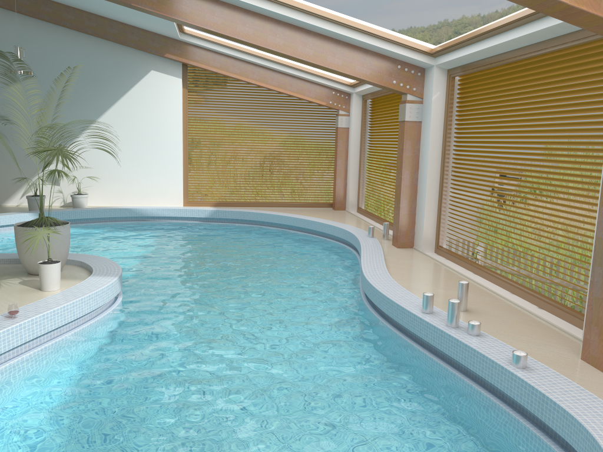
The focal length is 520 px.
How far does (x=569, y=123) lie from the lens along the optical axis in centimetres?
582

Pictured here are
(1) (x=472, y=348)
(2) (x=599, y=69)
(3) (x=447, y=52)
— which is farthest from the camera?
(3) (x=447, y=52)

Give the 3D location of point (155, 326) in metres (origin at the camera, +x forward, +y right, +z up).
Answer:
(5.74, -1.61, -1.11)

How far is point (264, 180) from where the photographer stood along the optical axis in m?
21.6

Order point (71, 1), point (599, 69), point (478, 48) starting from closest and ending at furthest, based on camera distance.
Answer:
point (599, 69)
point (478, 48)
point (71, 1)

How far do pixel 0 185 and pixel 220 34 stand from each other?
26.3 feet

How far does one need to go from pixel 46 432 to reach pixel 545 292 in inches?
568

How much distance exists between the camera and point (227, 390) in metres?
4.33

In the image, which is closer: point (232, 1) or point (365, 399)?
point (365, 399)

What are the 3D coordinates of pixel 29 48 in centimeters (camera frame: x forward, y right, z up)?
(1250, -652, 425)

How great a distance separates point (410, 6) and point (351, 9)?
7.16 ft

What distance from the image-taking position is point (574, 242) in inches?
560

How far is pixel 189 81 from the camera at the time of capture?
13643 mm

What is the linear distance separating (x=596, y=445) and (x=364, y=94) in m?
10.9

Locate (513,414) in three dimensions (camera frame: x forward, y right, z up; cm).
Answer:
(406, 165, -147)

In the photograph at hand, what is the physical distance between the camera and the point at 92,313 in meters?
5.99

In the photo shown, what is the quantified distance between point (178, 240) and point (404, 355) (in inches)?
258

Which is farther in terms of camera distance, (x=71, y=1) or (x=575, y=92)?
(x=71, y=1)

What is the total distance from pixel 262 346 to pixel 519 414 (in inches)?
95.8

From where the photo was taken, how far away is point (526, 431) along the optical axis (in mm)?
3836

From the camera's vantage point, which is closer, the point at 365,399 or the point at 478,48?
the point at 365,399

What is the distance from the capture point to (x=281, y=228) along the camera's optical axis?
40.5 ft

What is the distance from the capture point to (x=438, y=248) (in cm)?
873
